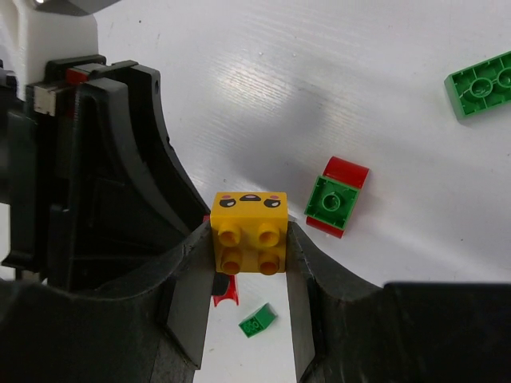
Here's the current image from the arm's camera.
(1) If the small red plastic brick at pixel column 341, row 171 and the yellow lego at pixel column 249, row 221 swapped places, would the small red plastic brick at pixel column 341, row 171 look smaller to the camera afterward?
Solution: no
(2) Suppose the planner mirrors the frame horizontally. Which side, right or left, holds the small red plastic brick at pixel column 341, row 171?
Solution: left
(3) If a flashlight at the small red plastic brick at pixel column 341, row 171 were aimed straight at the small green lego at pixel column 258, row 322, which way across the photo would its beam point, left or right?
Solution: left
(4) In a y-up frame laid over the photo, is the y component of the offset vector from the yellow lego at pixel column 249, row 221 toward the small green lego at pixel column 258, row 322 negative or positive?
Solution: negative
(5) If I tell someone to run a cable straight from the camera to one object, which needs less cable, the yellow lego at pixel column 249, row 221 or the small red plastic brick at pixel column 341, row 171?
Solution: the yellow lego
